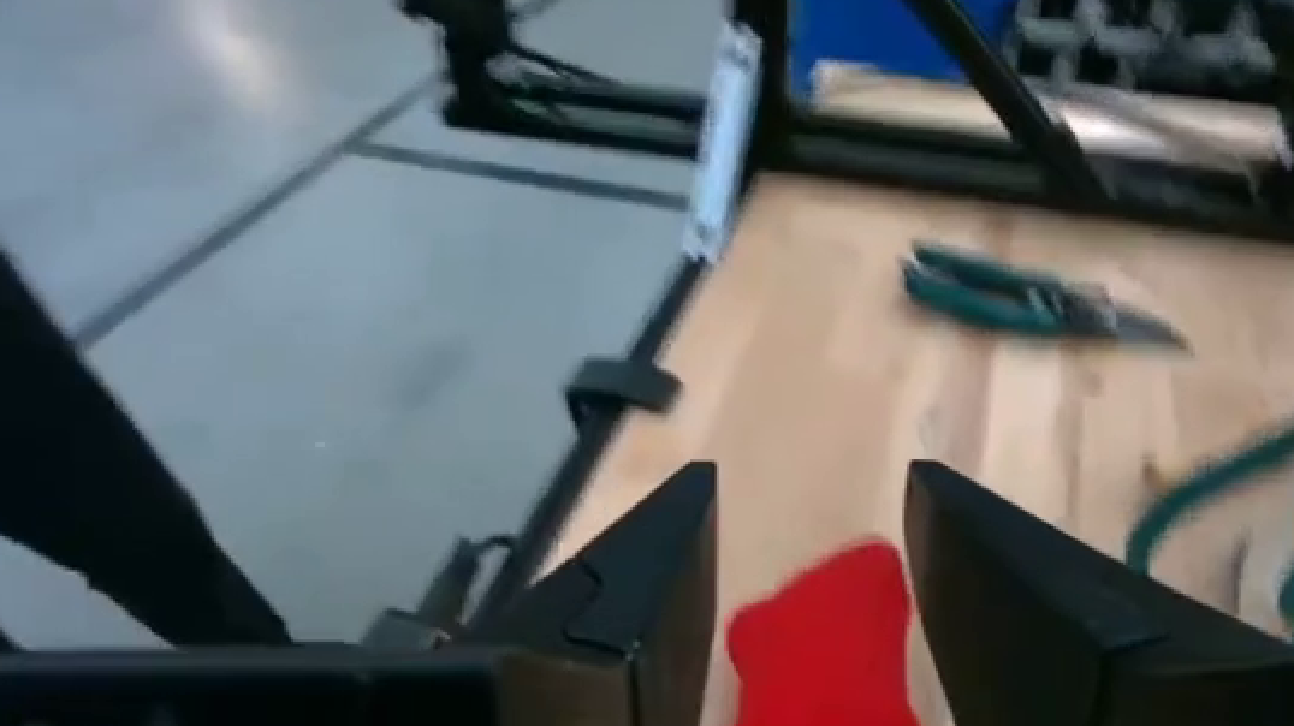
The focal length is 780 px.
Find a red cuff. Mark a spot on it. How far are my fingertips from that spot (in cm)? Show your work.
Where the fingertips would meet: at (807, 490), depth ≈ 10.9 cm
Red cuff: at (818, 657), depth ≈ 26.5 cm
Forward = object depth − fingertip depth = 26.5 − 10.9 = 15.6 cm
Right of the fingertips ≈ 1.9 cm
Down from the fingertips ≈ 8.4 cm
Distance = √(forward² + right² + down²) = √(15.6² + 1.9² + 8.4²) = 17.8 cm
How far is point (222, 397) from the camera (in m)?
1.491
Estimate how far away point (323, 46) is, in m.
2.650
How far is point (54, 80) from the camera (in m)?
2.522
